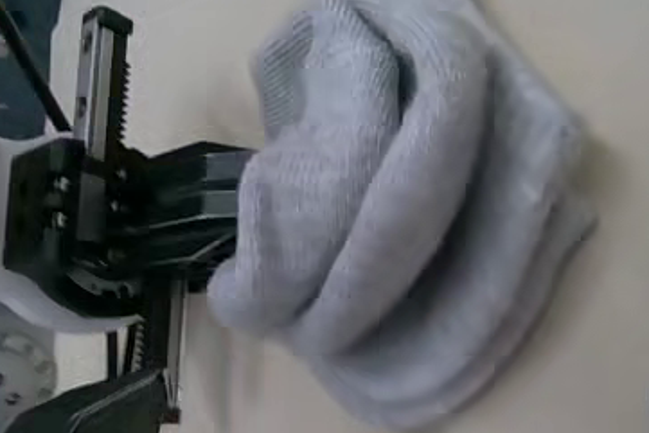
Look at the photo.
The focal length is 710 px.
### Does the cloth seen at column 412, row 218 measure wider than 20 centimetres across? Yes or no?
No

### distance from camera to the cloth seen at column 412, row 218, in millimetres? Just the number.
117

